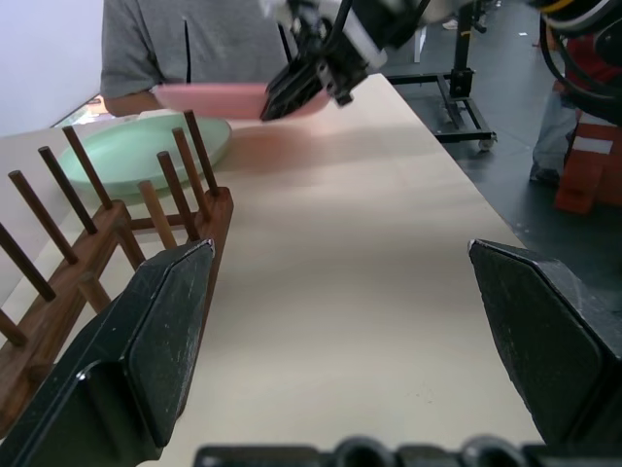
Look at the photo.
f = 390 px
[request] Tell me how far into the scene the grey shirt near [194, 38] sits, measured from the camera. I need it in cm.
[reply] about 73.7 cm
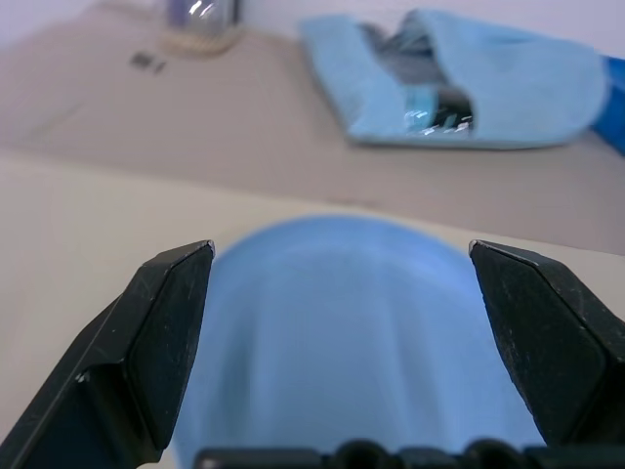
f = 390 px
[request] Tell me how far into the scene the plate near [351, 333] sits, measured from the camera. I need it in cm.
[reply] about 21.5 cm
